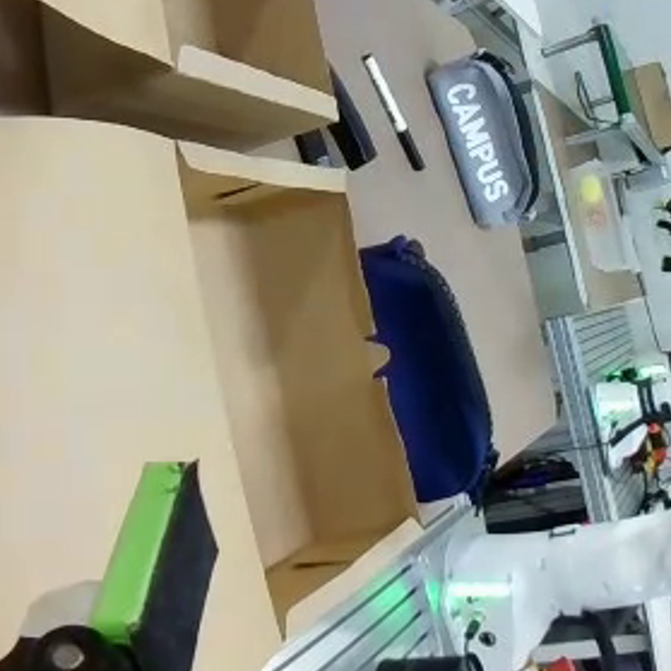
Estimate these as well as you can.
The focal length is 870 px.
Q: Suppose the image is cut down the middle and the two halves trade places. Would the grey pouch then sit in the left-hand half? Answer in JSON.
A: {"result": "yes"}
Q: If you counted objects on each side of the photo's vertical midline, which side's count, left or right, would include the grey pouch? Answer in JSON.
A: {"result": "right"}
